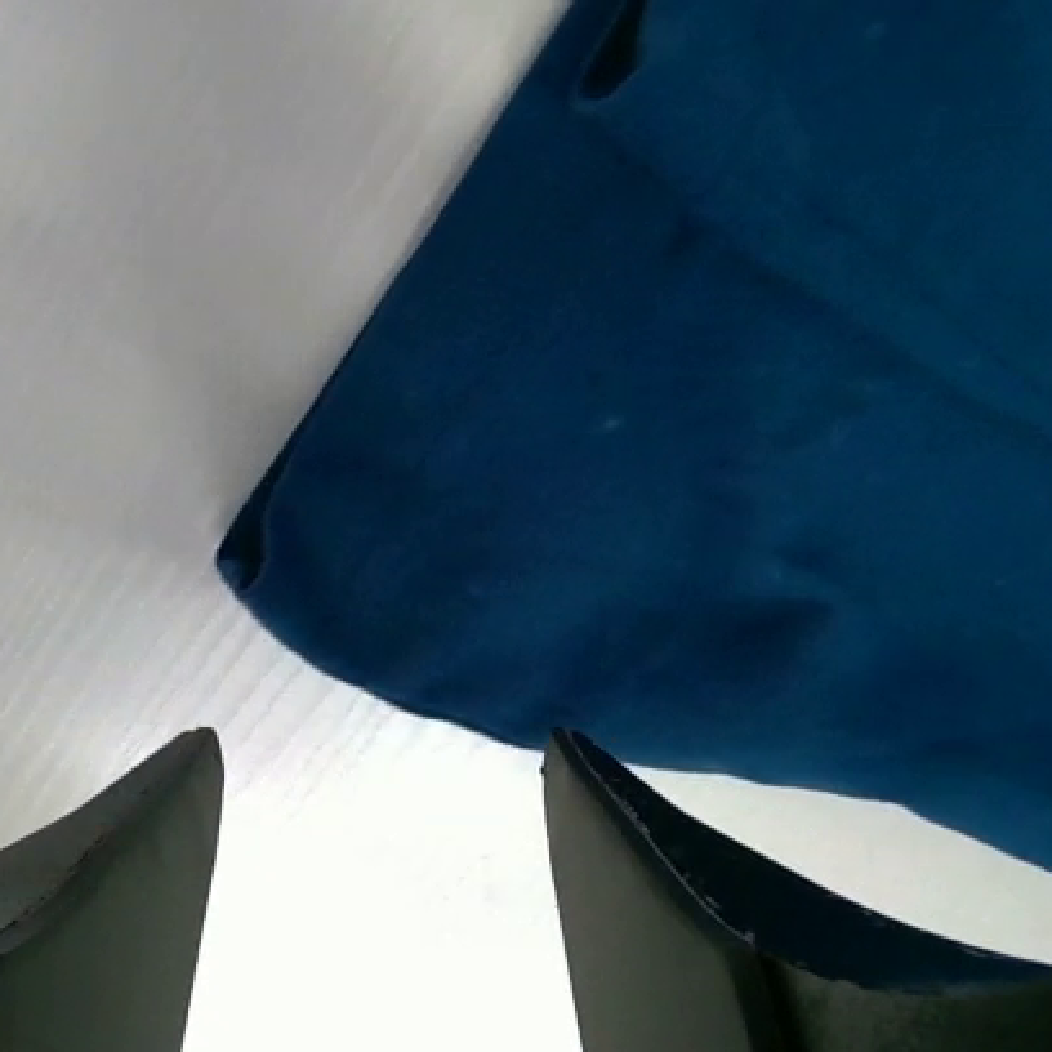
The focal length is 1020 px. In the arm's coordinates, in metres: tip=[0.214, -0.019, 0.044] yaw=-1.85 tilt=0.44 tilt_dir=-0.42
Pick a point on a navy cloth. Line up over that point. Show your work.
Navy cloth: at (798, 439)
Going straight down, the gripper lands at: (367, 648)
Error right in the picture ~ 0.071 m
Error up in the picture ~ 0.037 m
Picture right, in the arm's axes = (cos(yaw), sin(yaw)) = (cos(-1.85), sin(-1.85)) = (-0.276, -0.961)
Picture up, in the arm's axes = (-sin(yaw), cos(yaw)) = (0.961, -0.276)
Move = error right * picture right + error up * picture up = 0.071 * (-0.276, -0.961) + 0.037 * (0.961, -0.276) = (0.016, -0.078) m
Target = tip + move = (0.214, -0.019) + (0.016, -0.078) = (0.230, -0.097) m
Length of the move = sqrt(0.016**2 + (-0.078)**2) = 0.080 m
Lined up before moving (within 0.02 m)? 0.080 >= 0.02, so no
